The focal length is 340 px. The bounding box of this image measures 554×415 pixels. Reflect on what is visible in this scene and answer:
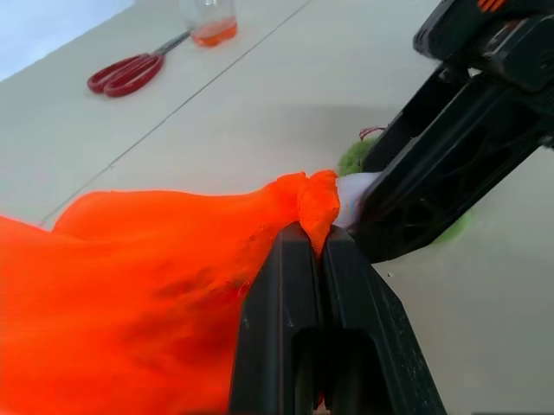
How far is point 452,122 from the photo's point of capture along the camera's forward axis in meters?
0.099

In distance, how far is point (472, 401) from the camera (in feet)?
0.380

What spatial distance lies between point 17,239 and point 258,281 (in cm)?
18.9

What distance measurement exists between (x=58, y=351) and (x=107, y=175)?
0.179 m

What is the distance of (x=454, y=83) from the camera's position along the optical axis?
11.6 centimetres

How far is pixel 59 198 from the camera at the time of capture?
0.281 m

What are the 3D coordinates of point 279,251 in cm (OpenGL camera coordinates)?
(0.0, -0.9, -7.5)

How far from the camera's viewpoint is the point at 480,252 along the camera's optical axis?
0.144 m

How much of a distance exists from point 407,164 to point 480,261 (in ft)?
0.217

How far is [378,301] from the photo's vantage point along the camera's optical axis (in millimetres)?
64

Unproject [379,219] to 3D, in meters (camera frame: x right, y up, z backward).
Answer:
(0.034, -0.004, -0.115)

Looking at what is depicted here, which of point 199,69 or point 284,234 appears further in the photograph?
point 199,69

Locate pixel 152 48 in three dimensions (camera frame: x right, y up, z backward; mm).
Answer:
(-173, 223, -473)

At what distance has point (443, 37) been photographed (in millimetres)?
99

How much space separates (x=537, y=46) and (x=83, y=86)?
49.2 cm

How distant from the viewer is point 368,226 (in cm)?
11.9

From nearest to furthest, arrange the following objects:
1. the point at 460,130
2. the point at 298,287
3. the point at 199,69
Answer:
the point at 298,287
the point at 460,130
the point at 199,69

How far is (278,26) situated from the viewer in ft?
1.355

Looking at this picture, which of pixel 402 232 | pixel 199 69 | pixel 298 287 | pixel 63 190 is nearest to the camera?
pixel 298 287

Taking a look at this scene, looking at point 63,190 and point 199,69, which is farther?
point 199,69

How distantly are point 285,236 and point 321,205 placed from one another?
0.013m

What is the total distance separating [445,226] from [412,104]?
0.051 meters

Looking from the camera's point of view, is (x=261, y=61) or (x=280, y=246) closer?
(x=280, y=246)
